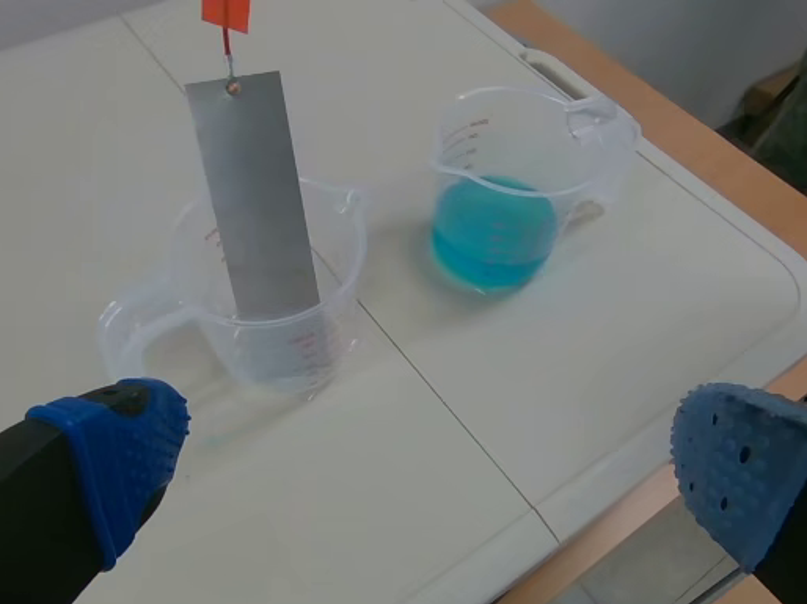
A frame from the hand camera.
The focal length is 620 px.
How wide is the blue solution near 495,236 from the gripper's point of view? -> Roughly 7 cm.
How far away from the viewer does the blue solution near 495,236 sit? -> Its depth is about 35 cm.
